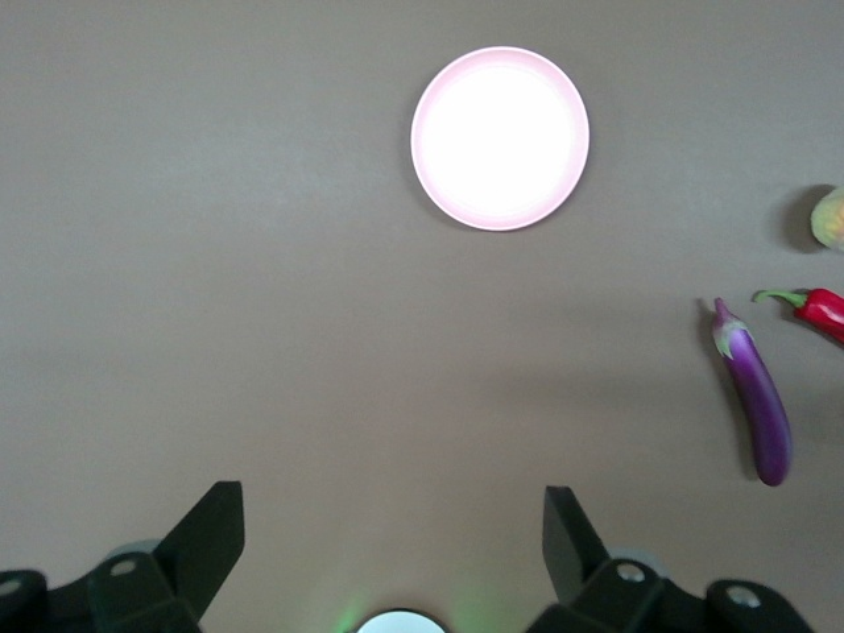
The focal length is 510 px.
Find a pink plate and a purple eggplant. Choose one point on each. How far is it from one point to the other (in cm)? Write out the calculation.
Pink plate: at (499, 135), depth ≈ 58.6 cm
Purple eggplant: at (762, 408), depth ≈ 59.6 cm
Offset across the image ≈ 44.4 cm
Depth offset = 59.6 - 58.6 = 1.0 cm
Distance = √(offset across the image² + depth offset²) = √(44.4² + 1.0²) = 44.4 cm
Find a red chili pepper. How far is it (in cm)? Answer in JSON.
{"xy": [819, 306], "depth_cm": 57.9}
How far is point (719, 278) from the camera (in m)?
0.61
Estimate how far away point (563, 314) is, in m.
0.63
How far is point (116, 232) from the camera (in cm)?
63.3
